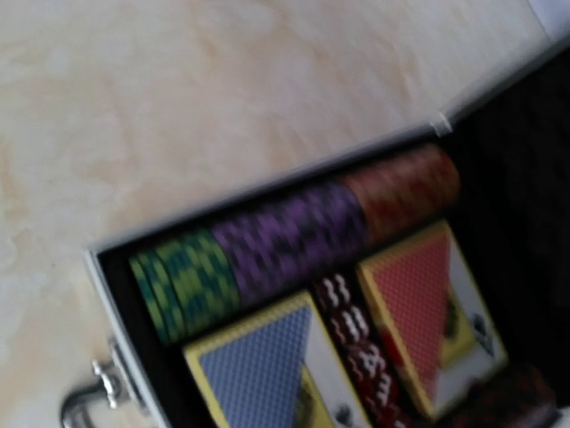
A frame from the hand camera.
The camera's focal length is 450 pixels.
In terms of depth, which comes first from the camera: the surface at (120, 357) or the surface at (176, 28)?
The surface at (120, 357).
In terms of depth, which comes first from the camera: the surface at (144, 78) or the surface at (64, 297)?
The surface at (64, 297).
In terms of depth, which comes first from the camera: the surface at (454, 321) or the surface at (122, 393)?
The surface at (122, 393).
If you measured straight from the surface at (176, 28) to the surface at (122, 393) with a ruler, what would you get, in cm? Round it. Write numbers in words.
Twenty centimetres.
What is the depth value of the surface at (428, 149), in cm? Round it. Write numbers in words.
Twenty-four centimetres.
need distance the surface at (144, 78) to the surface at (428, 149)
In cm, please. Round it. Write numbers in words.
Sixteen centimetres.
